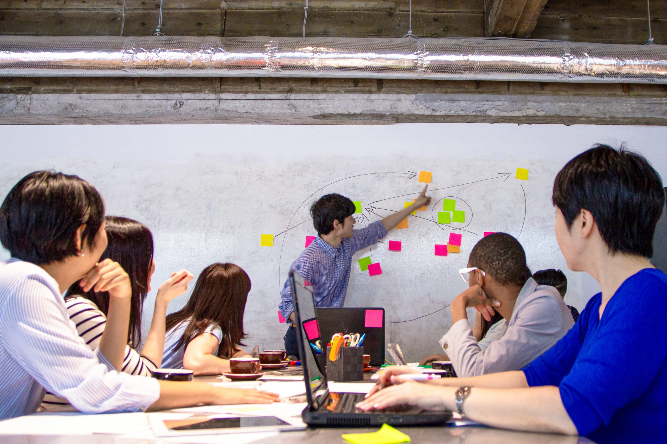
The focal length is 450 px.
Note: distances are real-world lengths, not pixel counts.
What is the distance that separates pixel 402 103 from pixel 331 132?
0.58 m

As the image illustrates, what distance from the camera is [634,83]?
3.09 meters

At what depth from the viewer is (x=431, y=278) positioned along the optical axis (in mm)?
3303

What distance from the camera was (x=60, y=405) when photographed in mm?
1084

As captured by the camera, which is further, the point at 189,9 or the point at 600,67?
the point at 189,9

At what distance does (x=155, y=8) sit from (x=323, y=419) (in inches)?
128

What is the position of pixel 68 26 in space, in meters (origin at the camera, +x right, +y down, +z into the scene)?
(-1.90, -1.40, 3.24)

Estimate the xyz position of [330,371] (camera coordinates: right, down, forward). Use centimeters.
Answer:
(-1, 51, 153)

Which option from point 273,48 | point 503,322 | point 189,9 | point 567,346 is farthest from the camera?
point 189,9

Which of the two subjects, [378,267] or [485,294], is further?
[378,267]

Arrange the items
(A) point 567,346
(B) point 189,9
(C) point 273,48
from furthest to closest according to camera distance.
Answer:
(B) point 189,9
(C) point 273,48
(A) point 567,346

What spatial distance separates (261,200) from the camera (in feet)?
11.2

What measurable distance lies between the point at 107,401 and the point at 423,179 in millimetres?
2800

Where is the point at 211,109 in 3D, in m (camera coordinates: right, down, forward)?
(-0.89, -0.82, 3.30)

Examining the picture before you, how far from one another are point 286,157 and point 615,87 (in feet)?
8.11

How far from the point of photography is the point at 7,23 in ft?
10.6

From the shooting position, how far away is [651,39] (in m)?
2.85

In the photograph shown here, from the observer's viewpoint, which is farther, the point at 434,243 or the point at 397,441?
the point at 434,243

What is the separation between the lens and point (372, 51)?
2.69 metres

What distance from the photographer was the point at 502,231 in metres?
3.32

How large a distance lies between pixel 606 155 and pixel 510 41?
214cm

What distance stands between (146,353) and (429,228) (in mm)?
2275

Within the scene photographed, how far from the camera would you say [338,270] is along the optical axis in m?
3.13
